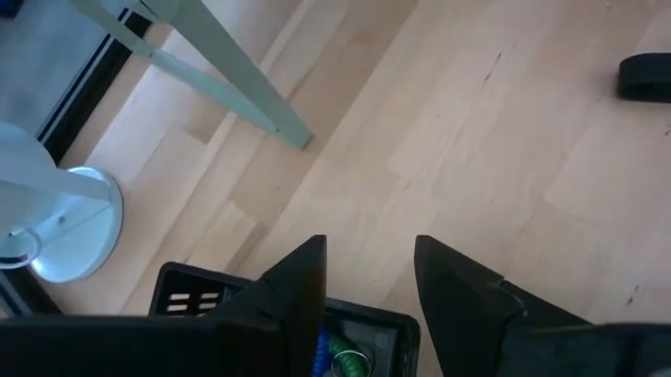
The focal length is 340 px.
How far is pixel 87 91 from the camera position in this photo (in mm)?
328

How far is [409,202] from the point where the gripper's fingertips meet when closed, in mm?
120

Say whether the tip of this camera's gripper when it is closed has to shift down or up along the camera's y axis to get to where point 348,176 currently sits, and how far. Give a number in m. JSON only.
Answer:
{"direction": "up", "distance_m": 0.030}

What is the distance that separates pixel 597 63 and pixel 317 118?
185mm

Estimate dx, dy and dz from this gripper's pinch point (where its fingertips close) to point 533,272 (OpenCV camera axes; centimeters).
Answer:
(10.2, 2.8, 8.4)

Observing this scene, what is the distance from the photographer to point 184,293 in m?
0.216

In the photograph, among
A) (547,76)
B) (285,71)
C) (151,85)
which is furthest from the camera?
(151,85)

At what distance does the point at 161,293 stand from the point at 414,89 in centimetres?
21.2

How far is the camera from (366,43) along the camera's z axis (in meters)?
0.260

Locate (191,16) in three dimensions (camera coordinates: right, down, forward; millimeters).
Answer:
(-56, -67, 129)

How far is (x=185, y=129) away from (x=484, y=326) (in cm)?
29.1

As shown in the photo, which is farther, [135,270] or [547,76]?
[135,270]

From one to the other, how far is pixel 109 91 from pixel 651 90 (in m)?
0.429

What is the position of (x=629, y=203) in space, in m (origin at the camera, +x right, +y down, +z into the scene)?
(0.162, 0.007, 0.187)

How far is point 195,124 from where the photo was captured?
0.292 m

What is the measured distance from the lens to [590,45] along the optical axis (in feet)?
0.693

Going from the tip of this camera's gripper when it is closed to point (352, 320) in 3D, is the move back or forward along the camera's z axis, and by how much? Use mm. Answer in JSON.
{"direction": "forward", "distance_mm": 104}

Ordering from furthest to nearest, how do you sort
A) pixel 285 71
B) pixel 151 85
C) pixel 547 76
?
pixel 151 85
pixel 285 71
pixel 547 76

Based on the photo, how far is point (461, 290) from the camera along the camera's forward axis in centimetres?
7.4

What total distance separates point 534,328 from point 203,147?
0.277 m

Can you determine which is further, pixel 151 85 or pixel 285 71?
pixel 151 85

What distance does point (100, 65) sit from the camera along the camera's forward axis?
0.328 metres

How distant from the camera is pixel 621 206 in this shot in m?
0.188

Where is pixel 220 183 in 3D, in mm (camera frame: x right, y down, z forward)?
(-94, -6, 271)

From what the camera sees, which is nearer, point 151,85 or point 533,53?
point 533,53

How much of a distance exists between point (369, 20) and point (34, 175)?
10.40 inches

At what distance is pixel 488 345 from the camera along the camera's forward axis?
0.210 ft
